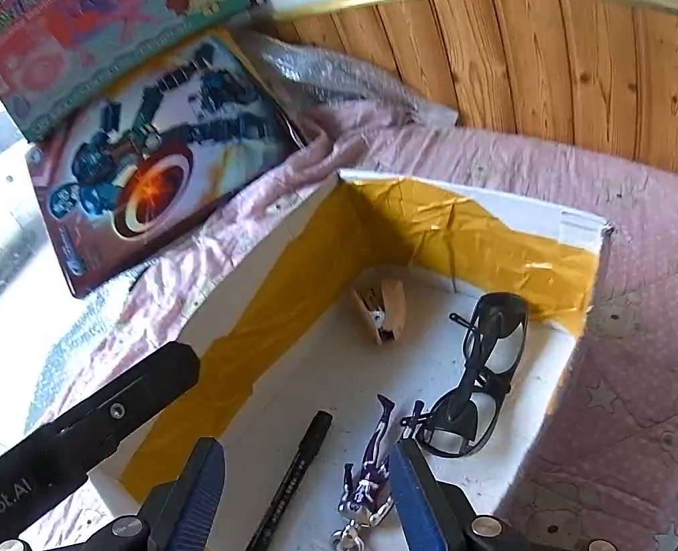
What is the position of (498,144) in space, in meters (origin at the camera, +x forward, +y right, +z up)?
(0.525, 0.221, 0.187)

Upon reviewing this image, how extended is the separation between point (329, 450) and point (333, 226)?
186 millimetres

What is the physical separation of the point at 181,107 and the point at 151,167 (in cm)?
11.0

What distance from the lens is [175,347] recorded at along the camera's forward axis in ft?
0.450

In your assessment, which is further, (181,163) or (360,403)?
(181,163)

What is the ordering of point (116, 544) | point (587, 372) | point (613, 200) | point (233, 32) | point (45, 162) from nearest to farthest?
point (116, 544)
point (587, 372)
point (613, 200)
point (45, 162)
point (233, 32)

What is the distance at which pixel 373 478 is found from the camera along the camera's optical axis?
0.820 ft

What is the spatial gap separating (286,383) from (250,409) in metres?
0.040

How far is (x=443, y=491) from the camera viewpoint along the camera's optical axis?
0.276 ft

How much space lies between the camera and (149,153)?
58.4 cm

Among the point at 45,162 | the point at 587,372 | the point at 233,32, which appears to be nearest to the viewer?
the point at 587,372

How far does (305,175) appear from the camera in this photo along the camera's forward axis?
1.877 feet

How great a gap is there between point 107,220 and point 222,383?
1.380 ft

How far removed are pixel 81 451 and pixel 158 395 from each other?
34 millimetres

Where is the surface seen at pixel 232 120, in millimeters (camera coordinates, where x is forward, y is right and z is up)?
(595, -158, 245)

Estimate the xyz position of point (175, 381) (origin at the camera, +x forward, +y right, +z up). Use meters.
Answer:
(0.133, -0.057, -0.036)

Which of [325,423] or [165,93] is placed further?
[165,93]

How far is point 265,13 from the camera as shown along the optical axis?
2.130 ft

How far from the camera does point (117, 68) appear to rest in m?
0.580

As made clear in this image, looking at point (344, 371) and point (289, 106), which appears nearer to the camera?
point (344, 371)

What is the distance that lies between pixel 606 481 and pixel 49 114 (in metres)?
0.882

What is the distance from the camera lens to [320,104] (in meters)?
0.647

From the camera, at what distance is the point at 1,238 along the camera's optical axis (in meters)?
3.199
